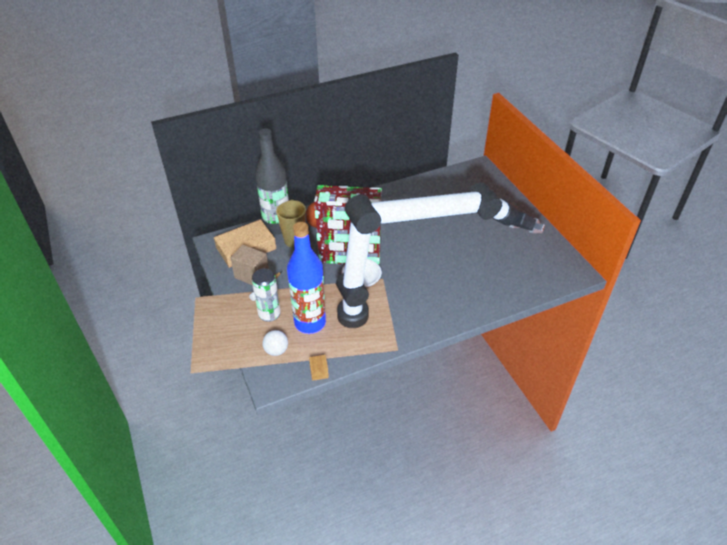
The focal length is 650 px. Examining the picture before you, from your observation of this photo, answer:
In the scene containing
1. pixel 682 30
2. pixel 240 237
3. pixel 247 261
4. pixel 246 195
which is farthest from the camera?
pixel 682 30

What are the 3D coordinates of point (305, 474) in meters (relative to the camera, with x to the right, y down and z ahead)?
(-0.181, 0.636, 2.034)

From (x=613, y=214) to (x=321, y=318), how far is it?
2.391 ft

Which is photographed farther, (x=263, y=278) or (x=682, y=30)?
(x=682, y=30)

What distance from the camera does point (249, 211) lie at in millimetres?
2080

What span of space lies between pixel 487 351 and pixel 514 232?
731 millimetres

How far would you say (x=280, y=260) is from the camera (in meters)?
1.68

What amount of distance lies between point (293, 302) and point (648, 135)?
1748 millimetres

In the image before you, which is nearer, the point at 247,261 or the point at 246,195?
the point at 247,261

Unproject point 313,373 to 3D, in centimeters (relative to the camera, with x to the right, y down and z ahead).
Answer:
(-10.9, 22.0, 140.4)

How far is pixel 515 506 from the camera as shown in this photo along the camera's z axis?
6.428 feet

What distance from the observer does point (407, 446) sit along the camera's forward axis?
2100 millimetres

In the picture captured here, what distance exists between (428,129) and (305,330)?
3.157ft

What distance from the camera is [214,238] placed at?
5.525ft

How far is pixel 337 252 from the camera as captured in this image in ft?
5.39

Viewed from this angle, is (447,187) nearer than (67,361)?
No

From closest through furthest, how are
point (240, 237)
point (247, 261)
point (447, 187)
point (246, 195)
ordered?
point (247, 261), point (240, 237), point (447, 187), point (246, 195)

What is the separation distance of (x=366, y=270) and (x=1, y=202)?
82.7 cm

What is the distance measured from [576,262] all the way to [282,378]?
812 mm

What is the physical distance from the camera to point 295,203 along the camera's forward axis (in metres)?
1.68

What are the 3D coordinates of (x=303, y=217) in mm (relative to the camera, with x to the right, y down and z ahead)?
(-154, -140, 1648)

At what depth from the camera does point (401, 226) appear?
1.77 meters

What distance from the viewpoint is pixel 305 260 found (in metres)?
1.36
